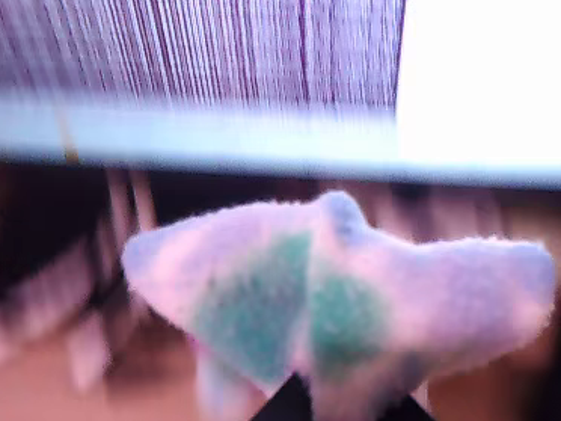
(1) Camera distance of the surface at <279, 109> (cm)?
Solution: 31.6 cm
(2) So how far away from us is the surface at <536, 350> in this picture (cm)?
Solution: 38.5 cm
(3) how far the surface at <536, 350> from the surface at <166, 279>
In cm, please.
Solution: 31.9 cm
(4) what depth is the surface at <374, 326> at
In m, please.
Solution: 0.098 m
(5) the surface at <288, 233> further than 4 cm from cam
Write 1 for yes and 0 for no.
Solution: 1
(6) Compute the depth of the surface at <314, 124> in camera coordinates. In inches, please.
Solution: 12.6 in
